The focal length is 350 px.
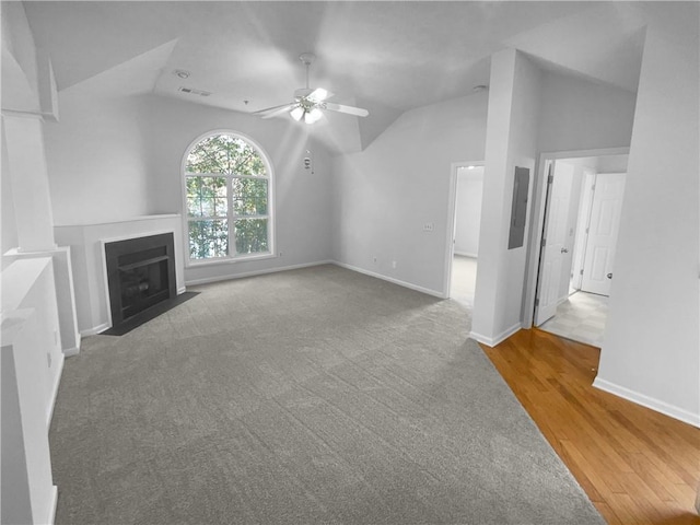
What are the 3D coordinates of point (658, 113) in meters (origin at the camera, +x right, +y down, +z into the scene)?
(2.18, -1.06, 2.46)

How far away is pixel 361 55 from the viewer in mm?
3537

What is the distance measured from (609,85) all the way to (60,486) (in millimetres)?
5163

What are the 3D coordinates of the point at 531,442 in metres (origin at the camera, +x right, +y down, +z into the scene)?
(1.17, 1.17, 2.25)

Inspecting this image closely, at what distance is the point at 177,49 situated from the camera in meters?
3.57

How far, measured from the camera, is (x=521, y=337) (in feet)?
12.9

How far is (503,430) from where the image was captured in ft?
7.75

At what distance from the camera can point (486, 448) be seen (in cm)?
218

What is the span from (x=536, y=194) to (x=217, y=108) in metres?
5.00

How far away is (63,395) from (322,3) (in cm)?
361

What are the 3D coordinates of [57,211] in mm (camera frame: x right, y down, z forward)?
(-3322, -577, 3945)

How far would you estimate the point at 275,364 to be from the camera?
3.20m

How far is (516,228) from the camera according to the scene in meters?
3.75

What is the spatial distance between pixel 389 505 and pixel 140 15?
13.1ft

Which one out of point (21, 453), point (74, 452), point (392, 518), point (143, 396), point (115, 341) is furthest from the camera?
point (115, 341)

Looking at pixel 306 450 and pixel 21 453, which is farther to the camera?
pixel 306 450

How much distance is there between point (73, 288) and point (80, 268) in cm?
21

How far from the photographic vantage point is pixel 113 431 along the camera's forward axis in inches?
89.7

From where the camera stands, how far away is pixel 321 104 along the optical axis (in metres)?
3.62

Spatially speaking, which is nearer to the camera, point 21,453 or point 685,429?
point 21,453

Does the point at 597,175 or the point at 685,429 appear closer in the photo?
the point at 685,429

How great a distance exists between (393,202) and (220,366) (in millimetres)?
3952

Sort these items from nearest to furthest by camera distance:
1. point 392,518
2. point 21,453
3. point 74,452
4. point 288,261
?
point 21,453 → point 392,518 → point 74,452 → point 288,261
